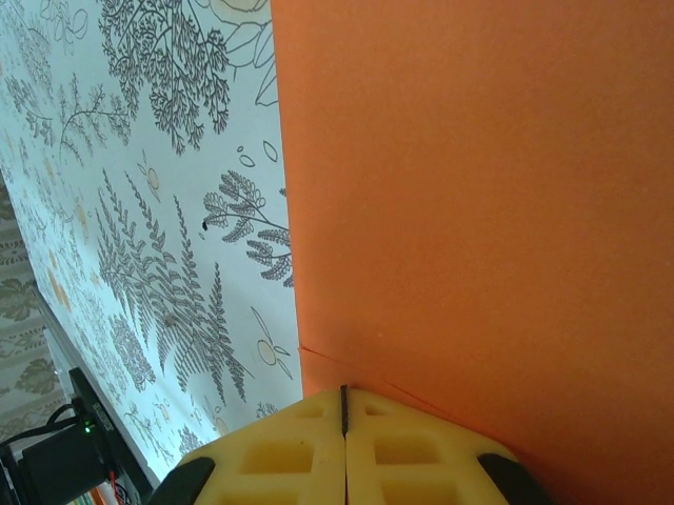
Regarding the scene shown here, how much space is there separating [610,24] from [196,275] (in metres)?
0.127

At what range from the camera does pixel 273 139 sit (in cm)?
8.8

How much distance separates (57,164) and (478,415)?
27.1 centimetres

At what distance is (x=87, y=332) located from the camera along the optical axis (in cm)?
34.0

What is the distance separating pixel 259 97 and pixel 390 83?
0.108ft

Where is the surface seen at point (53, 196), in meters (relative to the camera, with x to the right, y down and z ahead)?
(-0.199, -0.039, 0.282)

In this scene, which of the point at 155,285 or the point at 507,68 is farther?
the point at 155,285

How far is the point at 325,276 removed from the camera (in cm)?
8.9

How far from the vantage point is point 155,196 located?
5.72 inches

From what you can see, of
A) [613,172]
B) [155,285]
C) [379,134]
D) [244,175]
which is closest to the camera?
[613,172]

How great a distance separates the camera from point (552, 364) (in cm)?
6.1

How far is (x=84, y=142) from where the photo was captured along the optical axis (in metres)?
0.190

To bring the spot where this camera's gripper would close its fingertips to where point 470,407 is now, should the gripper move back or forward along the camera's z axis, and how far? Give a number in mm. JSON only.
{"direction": "back", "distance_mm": 19}

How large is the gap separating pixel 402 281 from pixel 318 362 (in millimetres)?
36

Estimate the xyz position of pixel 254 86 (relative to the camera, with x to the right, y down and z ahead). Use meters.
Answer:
(-0.018, -0.035, 0.087)

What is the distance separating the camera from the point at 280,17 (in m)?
0.075

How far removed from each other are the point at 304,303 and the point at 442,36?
6.2cm

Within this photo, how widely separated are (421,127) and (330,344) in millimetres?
54

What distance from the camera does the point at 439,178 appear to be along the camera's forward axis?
65 millimetres

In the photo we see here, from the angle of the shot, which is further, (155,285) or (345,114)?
(155,285)

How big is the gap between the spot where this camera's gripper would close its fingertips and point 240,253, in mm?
49

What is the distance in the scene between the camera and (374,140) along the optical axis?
0.071m

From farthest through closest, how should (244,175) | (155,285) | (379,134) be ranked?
(155,285) → (244,175) → (379,134)

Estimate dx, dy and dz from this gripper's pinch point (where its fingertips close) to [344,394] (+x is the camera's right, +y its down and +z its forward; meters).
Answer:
(0.000, -0.006, -0.008)

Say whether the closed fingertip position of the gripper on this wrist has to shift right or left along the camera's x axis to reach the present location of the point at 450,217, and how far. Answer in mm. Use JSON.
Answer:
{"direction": "right", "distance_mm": 16}

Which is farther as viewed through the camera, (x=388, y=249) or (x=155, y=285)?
(x=155, y=285)

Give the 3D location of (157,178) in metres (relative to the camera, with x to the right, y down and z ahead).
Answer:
(-0.062, -0.025, 0.139)
